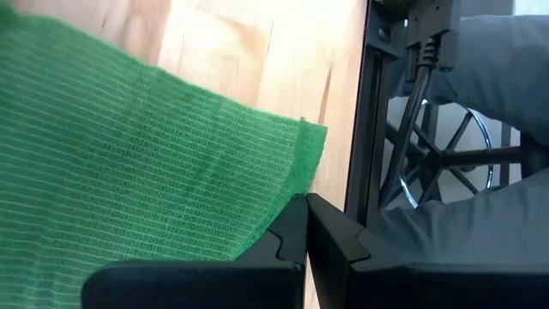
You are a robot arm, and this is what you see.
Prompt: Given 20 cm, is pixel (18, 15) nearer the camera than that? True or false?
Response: True.

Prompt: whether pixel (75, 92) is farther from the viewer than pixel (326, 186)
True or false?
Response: False.

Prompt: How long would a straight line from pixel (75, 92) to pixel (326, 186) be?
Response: 11.0 cm.

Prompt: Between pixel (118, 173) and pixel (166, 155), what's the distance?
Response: 1.8 cm.

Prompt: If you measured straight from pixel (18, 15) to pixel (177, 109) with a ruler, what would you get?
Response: 6.0 cm.

